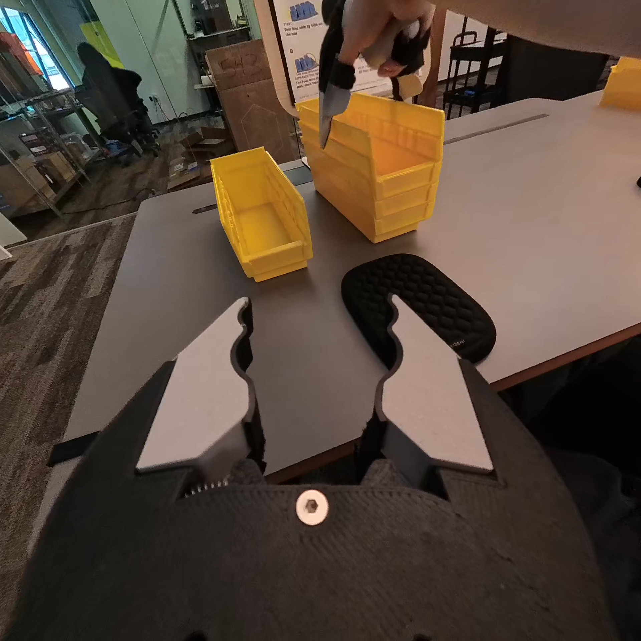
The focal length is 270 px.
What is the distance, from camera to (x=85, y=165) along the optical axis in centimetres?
370.0

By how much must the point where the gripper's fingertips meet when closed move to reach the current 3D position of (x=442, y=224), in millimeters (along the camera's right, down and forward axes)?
(199, -141, 285)

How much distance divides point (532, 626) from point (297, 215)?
1.301 feet

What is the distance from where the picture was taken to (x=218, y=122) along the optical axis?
4351mm

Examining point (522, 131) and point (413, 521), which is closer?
point (413, 521)

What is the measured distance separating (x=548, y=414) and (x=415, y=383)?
0.46 meters

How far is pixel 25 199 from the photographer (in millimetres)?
2625

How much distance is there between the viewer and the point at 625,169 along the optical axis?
475 mm

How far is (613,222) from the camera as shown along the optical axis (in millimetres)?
382

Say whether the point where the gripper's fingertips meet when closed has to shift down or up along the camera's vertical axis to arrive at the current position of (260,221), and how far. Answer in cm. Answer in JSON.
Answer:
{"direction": "up", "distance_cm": 17.9}

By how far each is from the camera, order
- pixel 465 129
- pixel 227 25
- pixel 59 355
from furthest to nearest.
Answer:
pixel 227 25 > pixel 59 355 > pixel 465 129

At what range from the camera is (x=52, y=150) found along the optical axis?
321.2 centimetres

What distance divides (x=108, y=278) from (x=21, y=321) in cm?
52.7

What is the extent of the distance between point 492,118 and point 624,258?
670 millimetres

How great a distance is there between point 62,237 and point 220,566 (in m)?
3.52

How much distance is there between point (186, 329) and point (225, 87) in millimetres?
2805

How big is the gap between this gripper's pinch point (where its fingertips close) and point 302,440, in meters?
0.15

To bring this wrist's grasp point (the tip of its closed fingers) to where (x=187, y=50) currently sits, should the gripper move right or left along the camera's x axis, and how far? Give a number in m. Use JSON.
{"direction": "left", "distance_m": 2.416}

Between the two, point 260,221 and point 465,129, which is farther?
point 465,129

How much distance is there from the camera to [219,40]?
4.81 m

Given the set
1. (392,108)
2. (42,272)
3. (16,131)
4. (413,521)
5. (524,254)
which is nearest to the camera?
(413,521)

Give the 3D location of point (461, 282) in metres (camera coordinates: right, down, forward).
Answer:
(0.180, -0.048, 0.344)

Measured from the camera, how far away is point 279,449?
236 millimetres

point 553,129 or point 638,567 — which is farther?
point 553,129

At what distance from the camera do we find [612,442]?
0.35 metres

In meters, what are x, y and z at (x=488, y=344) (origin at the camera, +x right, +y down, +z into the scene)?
(0.165, 0.023, 0.264)

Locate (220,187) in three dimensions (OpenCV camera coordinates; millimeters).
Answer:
(-174, -230, 466)
